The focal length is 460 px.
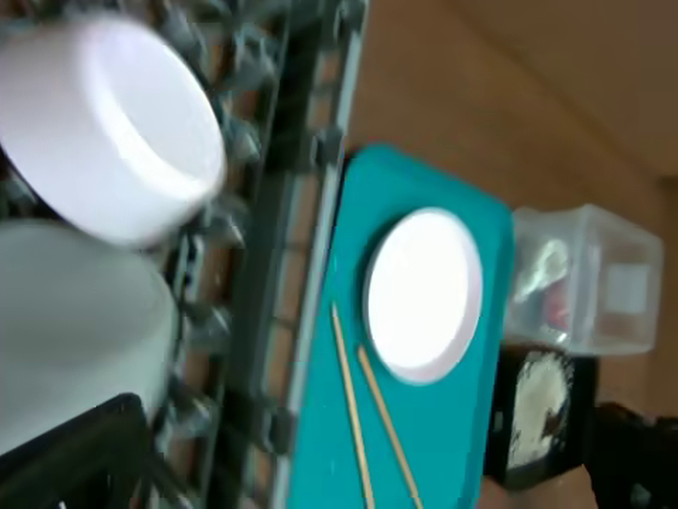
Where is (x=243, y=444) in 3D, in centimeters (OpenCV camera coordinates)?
(-6.4, 12.9, 31.4)

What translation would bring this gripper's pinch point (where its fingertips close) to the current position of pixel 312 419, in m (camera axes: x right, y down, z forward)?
(-0.029, 0.118, 0.331)

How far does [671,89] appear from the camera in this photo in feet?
2.07

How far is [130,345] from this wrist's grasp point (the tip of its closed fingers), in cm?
16.0

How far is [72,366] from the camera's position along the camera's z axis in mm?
201

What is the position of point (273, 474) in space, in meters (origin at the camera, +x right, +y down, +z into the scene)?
(-0.041, 0.138, 0.289)

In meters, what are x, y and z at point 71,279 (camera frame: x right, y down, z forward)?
(-0.123, 0.011, 0.219)

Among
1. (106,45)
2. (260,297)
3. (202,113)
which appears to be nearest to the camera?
(106,45)

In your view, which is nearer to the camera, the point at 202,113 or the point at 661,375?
the point at 202,113

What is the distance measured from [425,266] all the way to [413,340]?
0.268ft

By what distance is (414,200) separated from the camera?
49.8 cm

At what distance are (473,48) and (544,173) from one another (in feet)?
0.76

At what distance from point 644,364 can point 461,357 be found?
0.76 meters

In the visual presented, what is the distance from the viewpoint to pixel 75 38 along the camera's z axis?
20.4cm

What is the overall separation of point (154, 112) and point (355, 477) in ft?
1.28

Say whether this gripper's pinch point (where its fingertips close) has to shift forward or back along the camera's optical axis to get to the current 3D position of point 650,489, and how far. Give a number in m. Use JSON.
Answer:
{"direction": "back", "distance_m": 0.023}

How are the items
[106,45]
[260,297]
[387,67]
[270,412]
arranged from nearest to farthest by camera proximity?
[106,45] < [270,412] < [260,297] < [387,67]

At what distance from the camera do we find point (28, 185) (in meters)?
0.20

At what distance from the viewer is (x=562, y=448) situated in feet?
2.46

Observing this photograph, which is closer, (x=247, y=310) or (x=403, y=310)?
(x=247, y=310)

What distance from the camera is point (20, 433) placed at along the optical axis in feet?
0.62

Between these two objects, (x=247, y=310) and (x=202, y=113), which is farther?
(x=247, y=310)

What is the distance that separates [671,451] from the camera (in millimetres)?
67

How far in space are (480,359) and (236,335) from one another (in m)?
0.37

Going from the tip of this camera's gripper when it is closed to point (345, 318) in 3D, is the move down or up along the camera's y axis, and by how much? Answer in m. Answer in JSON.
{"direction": "down", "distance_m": 0.028}

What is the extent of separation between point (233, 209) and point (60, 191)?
0.15 metres

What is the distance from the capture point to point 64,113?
7.76 inches
